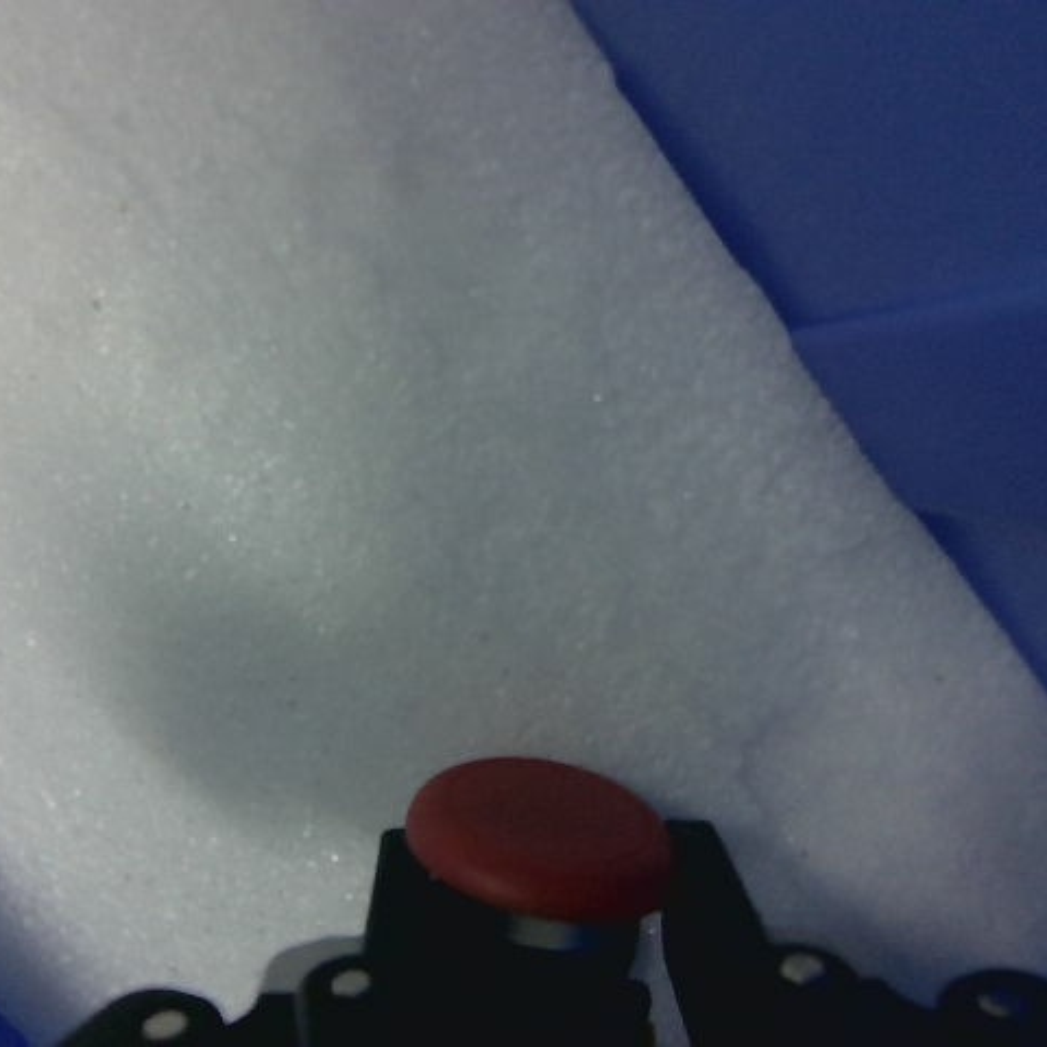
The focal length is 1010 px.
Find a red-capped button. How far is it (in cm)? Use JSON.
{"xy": [535, 838], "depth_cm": 14.0}
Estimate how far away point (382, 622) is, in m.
0.158
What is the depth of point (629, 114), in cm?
14.9
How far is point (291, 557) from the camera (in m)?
0.157
